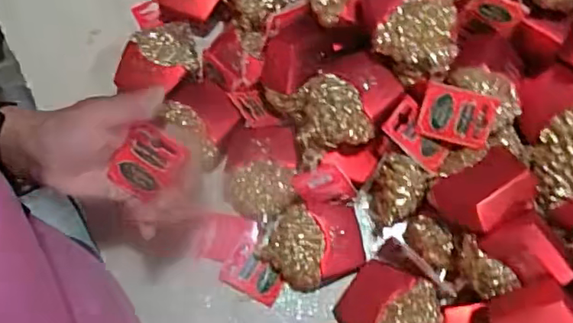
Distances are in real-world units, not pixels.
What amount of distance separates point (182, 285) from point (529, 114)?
36.2 centimetres

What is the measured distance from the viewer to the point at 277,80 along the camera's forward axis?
54.8 centimetres

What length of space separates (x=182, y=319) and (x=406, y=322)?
0.699 feet

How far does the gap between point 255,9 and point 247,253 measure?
0.239 m

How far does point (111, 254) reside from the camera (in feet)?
1.806

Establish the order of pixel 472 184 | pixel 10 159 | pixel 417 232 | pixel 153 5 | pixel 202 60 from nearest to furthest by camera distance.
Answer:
pixel 10 159 → pixel 472 184 → pixel 417 232 → pixel 202 60 → pixel 153 5

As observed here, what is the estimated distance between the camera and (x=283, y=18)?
0.541 metres

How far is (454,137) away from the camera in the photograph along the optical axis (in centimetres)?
48.1

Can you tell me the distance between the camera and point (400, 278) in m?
0.487

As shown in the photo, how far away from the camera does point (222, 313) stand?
0.537 m

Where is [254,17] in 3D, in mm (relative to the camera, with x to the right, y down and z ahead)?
(-31, -140, 542)

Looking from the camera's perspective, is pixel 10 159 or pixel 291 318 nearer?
pixel 10 159

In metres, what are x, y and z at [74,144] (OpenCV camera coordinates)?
(-0.146, -0.012, 0.383)

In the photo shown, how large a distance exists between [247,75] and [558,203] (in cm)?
30.9

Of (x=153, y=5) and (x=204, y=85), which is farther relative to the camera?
(x=153, y=5)

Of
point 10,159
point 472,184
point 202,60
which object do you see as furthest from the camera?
point 202,60

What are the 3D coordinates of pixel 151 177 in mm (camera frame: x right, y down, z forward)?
(-98, 11, 404)

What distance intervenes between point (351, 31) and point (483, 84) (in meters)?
0.134

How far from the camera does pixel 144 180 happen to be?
1.342 feet

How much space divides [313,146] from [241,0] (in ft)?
0.530

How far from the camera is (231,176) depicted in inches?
20.70

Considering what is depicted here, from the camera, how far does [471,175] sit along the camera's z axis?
0.468 meters

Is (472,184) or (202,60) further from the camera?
(202,60)
